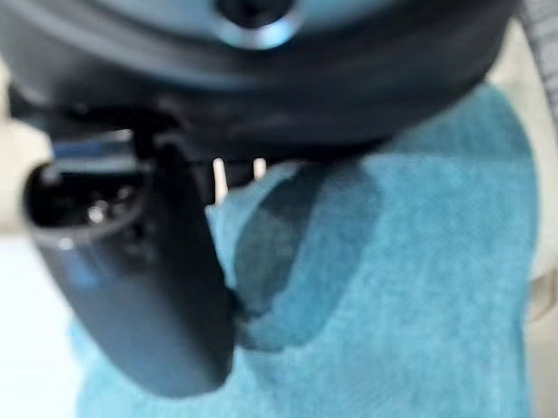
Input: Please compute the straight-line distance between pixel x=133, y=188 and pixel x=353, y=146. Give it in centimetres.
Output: ~6.2 centimetres.
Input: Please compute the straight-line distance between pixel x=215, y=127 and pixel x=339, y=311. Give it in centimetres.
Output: ~6.2 centimetres.
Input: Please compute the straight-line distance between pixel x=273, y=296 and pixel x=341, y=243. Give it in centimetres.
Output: ~2.9 centimetres.
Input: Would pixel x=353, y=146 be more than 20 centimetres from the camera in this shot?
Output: No.
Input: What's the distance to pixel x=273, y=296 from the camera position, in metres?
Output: ~0.089 metres.
